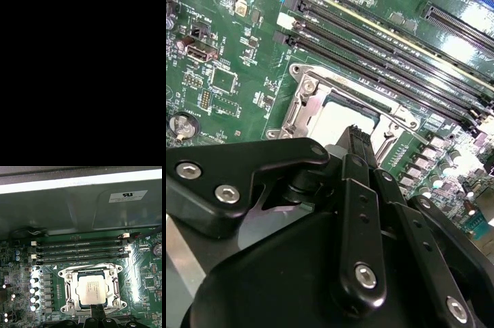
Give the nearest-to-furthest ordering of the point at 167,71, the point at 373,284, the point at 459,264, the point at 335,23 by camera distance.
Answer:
the point at 373,284 < the point at 459,264 < the point at 335,23 < the point at 167,71

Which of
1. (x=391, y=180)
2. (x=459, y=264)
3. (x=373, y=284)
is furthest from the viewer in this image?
(x=391, y=180)

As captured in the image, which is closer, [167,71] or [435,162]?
[167,71]

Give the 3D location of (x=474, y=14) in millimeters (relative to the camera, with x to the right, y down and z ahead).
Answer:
(86, -89, 158)

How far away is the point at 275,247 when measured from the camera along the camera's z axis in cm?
6.9

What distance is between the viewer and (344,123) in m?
0.20

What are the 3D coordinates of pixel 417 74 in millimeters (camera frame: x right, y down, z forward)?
(59, -60, 179)

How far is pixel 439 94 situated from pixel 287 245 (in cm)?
16.0

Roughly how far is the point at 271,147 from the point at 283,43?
0.282 feet

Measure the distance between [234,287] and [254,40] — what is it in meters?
0.16

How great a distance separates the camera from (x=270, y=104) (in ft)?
0.66

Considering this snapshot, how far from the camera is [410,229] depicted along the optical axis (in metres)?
0.09

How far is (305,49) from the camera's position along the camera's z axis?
0.17 metres

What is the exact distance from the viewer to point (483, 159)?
0.21 metres

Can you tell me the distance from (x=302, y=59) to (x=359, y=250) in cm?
14.7

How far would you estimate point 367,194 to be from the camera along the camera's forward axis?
9.8cm

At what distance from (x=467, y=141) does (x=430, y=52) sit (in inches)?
3.03

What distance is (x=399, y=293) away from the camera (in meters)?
0.07

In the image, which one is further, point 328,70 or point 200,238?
point 328,70

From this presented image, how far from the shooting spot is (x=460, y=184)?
23.1cm

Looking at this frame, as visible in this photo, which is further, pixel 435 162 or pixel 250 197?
pixel 435 162

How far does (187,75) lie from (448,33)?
0.18m

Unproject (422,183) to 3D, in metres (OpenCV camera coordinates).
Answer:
(0.080, 0.017, 0.232)
